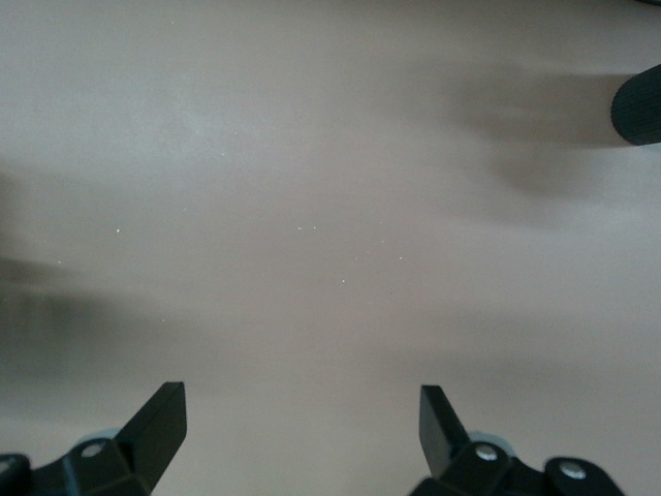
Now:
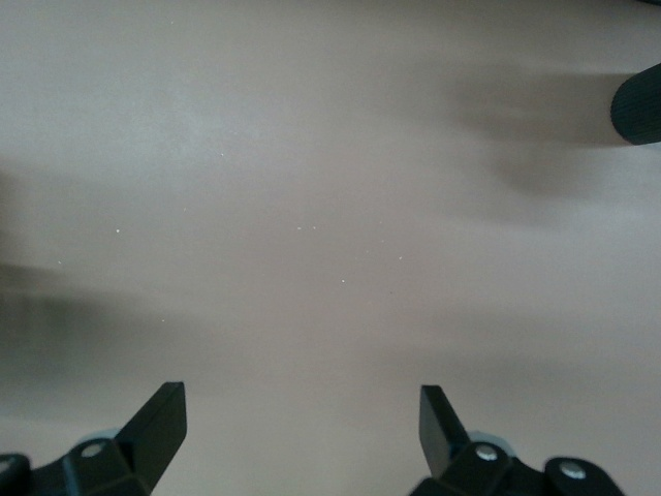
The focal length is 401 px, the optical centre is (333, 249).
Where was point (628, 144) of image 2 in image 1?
[628, 144]
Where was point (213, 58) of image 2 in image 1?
[213, 57]
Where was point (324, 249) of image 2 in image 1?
[325, 249]
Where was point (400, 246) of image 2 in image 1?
[400, 246]
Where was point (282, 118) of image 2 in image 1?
[283, 118]
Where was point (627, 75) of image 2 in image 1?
[628, 76]
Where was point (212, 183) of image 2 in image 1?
[212, 183]
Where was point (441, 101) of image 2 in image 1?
[442, 102]
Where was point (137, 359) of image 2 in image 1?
[137, 359]
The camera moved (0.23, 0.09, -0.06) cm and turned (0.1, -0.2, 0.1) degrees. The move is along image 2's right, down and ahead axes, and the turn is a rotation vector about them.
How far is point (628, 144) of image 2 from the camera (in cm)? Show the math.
In image 1: (628, 144)
Lens distortion: small
Without the rotation = (628, 144) rotated by (-0.1, 0.2, -0.1) degrees = (630, 144)
Disparity in x = 630 - 628 = 2 px, too small to triangulate
Depth ≈ 55.0 cm
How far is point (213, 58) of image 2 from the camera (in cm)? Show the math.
In image 1: (213, 57)
Lens distortion: small
Without the rotation = (213, 57) rotated by (-0.1, 0.2, -0.1) degrees = (214, 58)
Disparity in x = 214 - 213 = 1 px, too small to triangulate
Depth ≈ 54.9 cm
